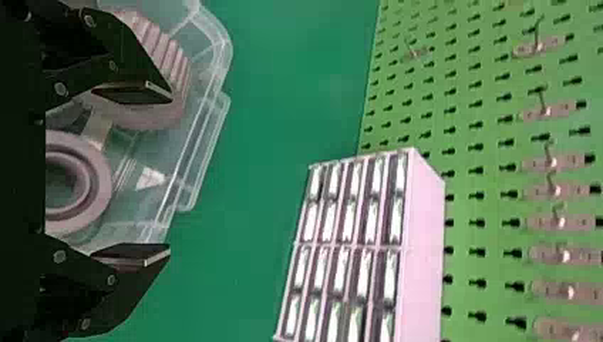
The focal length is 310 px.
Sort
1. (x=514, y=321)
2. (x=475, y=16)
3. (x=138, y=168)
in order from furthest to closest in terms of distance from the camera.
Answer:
(x=475, y=16), (x=514, y=321), (x=138, y=168)

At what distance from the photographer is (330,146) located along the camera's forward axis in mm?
706

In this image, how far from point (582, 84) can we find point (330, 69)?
1.563 ft

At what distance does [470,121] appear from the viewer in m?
0.615

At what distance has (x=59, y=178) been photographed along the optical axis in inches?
12.21

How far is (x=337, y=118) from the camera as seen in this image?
0.738m

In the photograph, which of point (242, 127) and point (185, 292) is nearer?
point (185, 292)

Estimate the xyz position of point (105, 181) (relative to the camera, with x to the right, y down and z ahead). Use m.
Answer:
(-0.203, 0.008, 0.314)

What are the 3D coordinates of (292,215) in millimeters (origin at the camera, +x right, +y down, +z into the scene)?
(-20, 81, 590)

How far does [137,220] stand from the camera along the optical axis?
0.292m

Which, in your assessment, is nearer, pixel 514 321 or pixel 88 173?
pixel 88 173

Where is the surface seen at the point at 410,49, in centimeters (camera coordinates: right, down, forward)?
(28.5, -33.0, 81.1)

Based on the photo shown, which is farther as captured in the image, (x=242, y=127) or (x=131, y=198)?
(x=242, y=127)

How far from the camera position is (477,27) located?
27.56 inches

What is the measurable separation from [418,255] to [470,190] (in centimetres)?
18.7

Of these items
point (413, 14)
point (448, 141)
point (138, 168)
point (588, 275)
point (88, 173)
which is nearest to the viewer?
point (88, 173)

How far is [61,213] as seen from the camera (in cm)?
28.8

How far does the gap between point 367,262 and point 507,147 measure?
0.338m

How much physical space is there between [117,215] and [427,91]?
670 millimetres

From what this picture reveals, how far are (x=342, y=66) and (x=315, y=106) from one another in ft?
0.566

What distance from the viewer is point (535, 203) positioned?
485 mm

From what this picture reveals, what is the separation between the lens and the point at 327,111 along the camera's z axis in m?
0.712

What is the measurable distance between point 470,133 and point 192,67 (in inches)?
20.56
